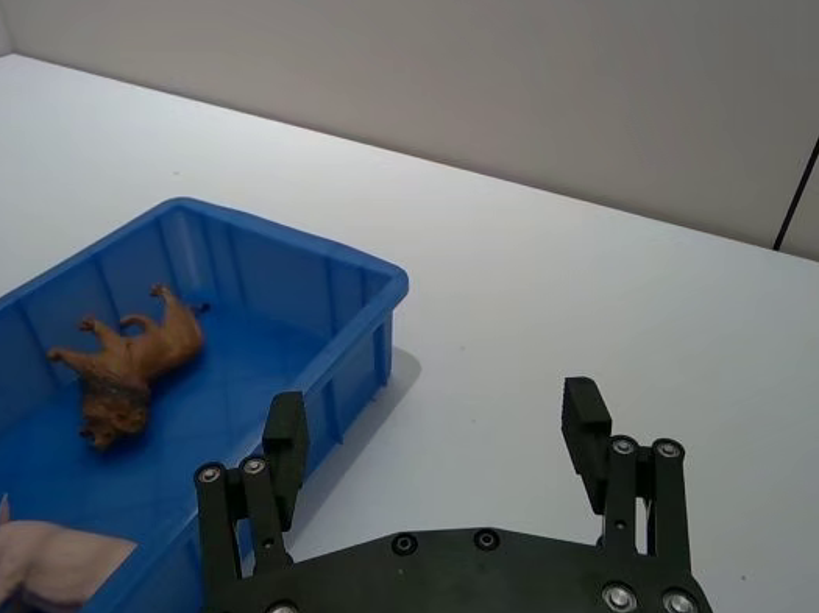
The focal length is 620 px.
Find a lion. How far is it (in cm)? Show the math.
Location: (130, 364)
Edges: (81, 391), (201, 335)
Span in pixels = sqrt((201 - 81)**2 + (391 - 335)**2) = 132 px
Physical span ~ 7.0 cm
Distance = focal length * physical span / span in pixels = 620 * 7.0 / 132 = 32.9 cm
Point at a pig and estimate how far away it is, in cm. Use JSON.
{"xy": [36, 560], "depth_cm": 23.8}
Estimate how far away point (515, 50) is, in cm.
50.5
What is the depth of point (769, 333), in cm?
39.9
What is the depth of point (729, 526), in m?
0.291
